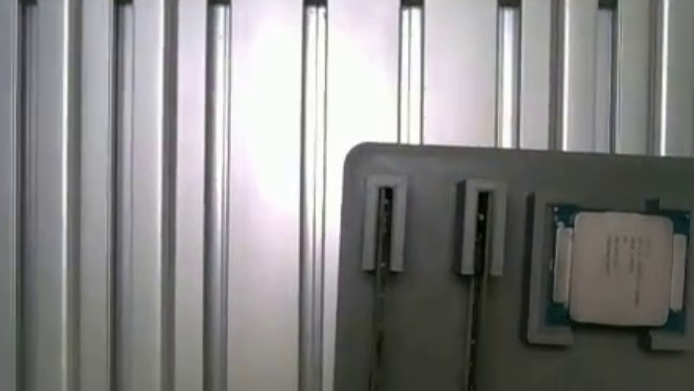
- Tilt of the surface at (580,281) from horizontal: 5°
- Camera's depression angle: 85°
